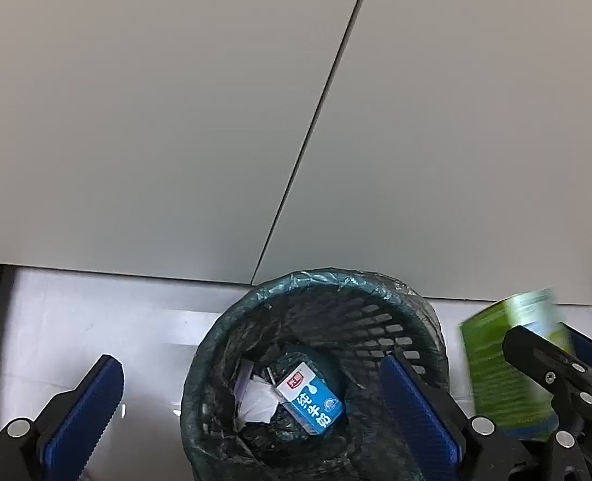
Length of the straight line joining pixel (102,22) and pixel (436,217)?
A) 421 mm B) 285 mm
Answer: B) 285 mm
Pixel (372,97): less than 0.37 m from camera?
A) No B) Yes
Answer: B) Yes
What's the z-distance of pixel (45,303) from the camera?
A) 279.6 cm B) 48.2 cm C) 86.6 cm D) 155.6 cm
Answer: B) 48.2 cm
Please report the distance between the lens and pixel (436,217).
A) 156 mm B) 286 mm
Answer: B) 286 mm
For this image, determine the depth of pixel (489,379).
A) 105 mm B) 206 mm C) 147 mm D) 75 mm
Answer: C) 147 mm
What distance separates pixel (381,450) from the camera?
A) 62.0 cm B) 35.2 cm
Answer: B) 35.2 cm
